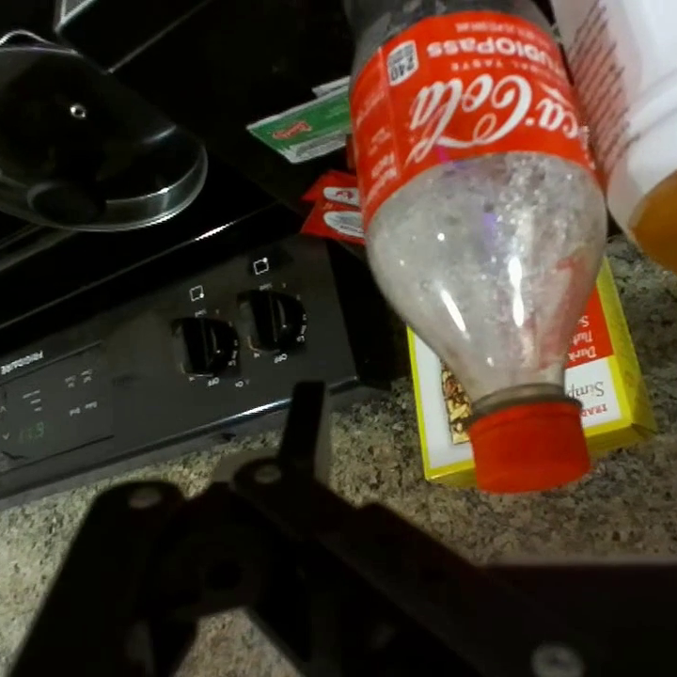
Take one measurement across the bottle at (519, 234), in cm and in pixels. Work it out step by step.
True span: about 6.9 cm
Edges: (367, 255), (606, 223)
Apparent span = sqrt((606 - 367)^2 + (255 - 223)^2) = 241 px
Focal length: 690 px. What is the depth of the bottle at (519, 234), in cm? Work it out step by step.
Depth = focal length * true span / apparent span = 690 * 6.9 / 241 = 19.8 cm
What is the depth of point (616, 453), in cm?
51.5
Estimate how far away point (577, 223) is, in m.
0.187
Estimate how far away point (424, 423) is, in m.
0.453
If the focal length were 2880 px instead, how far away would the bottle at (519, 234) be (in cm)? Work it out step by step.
Depth = focal length * true span / apparent span = 2880 * 6.9 / 241 = 82.5 cm
